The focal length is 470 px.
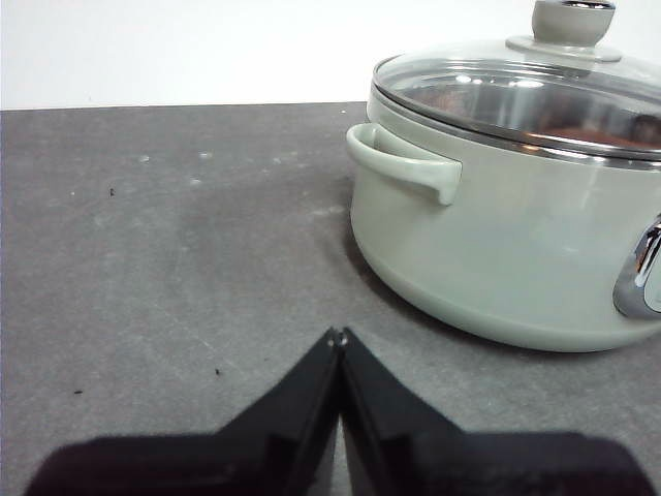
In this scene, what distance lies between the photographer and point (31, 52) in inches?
23.81

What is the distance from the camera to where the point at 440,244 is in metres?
0.265

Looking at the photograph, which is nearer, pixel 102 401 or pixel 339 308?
pixel 102 401

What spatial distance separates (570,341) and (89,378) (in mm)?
269

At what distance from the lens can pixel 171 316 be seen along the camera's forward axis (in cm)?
30.6

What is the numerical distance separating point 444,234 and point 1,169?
455 millimetres

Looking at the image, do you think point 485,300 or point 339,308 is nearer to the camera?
point 485,300

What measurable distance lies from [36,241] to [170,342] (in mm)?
169

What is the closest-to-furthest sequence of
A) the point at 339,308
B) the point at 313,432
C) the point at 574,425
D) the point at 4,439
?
the point at 313,432, the point at 4,439, the point at 574,425, the point at 339,308

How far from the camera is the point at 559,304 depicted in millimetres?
252

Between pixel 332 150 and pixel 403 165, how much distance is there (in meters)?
0.353

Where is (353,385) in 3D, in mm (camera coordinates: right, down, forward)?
(3, 28, 96)

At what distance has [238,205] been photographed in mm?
442

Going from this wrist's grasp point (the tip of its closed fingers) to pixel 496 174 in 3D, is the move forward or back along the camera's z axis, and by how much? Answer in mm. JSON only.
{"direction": "forward", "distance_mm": 99}

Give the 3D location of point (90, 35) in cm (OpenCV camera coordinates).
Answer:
(-32.4, -27.9, 61.6)

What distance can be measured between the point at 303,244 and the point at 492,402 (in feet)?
0.634

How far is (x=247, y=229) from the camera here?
404 mm

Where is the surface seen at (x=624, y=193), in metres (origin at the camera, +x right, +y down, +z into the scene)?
(0.133, -0.026, 0.219)

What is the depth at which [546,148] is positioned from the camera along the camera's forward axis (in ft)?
0.719

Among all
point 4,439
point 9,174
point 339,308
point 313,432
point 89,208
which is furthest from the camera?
point 9,174

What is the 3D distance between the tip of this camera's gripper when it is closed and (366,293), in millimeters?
208

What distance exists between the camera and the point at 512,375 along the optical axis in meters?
0.282

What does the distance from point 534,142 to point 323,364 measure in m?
0.168

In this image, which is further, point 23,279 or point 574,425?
point 23,279

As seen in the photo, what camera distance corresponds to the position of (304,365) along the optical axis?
106mm

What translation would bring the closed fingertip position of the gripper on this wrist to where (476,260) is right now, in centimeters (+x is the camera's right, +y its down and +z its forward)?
(7.5, -2.0, 12.3)

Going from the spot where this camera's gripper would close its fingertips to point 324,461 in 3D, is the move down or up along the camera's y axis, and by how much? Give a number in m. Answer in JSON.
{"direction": "down", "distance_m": 0.021}
